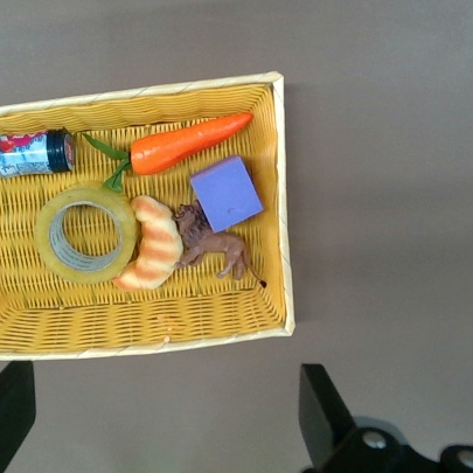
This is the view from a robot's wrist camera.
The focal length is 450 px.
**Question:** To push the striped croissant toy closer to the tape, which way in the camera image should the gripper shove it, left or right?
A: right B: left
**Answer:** B

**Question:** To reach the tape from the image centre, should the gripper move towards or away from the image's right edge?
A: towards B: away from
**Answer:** B

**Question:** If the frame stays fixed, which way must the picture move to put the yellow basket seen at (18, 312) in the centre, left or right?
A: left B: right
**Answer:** B

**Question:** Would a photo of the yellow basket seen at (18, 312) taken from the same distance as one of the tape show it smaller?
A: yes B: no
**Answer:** B

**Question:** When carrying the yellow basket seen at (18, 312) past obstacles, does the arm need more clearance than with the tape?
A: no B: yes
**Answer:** B

